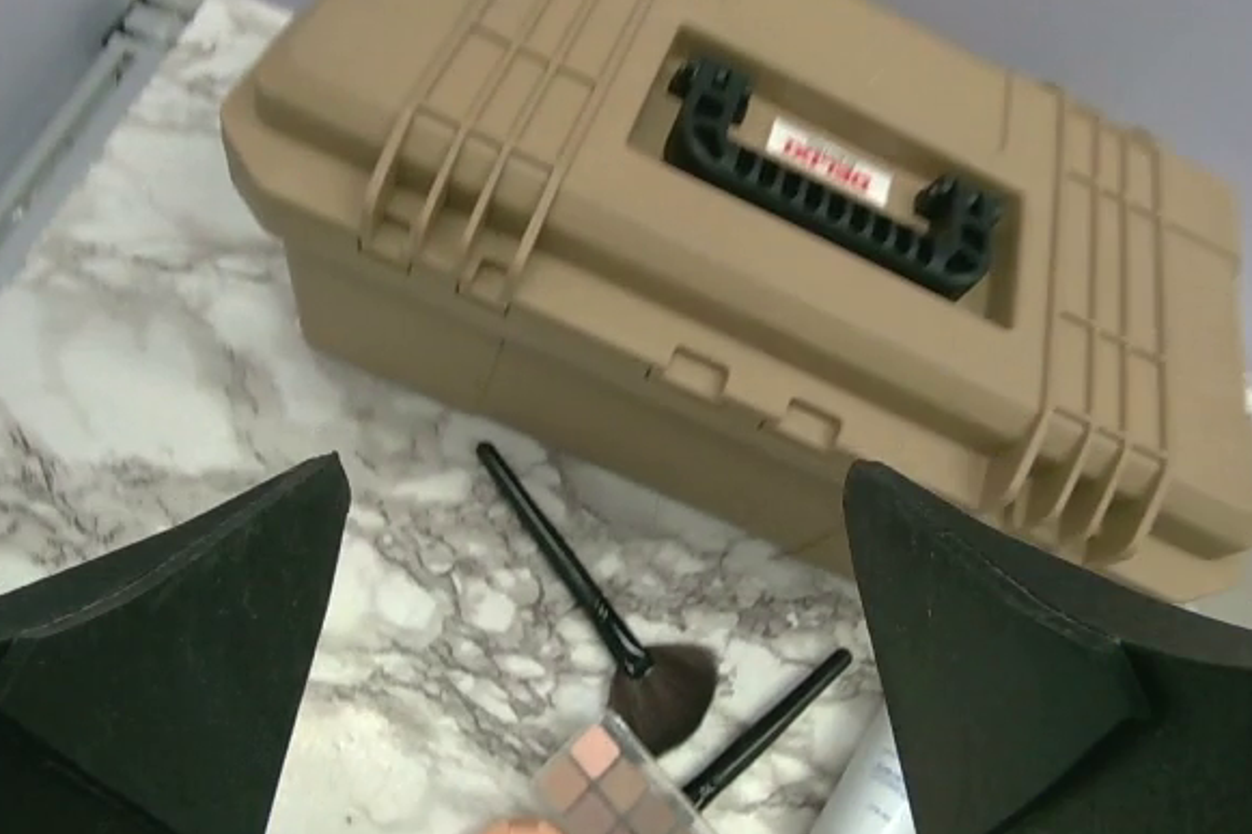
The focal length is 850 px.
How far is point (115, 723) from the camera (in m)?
0.083
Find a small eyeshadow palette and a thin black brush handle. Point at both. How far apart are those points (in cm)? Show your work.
Small eyeshadow palette: pixel (628, 819), depth ~ 40.1 cm
Thin black brush handle: pixel (632, 658), depth ~ 43.9 cm
Gap in the image plane ~ 6.5 cm
Depth gap = 43.9 - 40.1 = 3.8 cm
Straight-line distance = sqrt(gap in the image plane**2 + depth gap**2) = sqrt(6.5**2 + 3.8**2) = 7.5 cm
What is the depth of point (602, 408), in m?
0.408
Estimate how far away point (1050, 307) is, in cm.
34.5
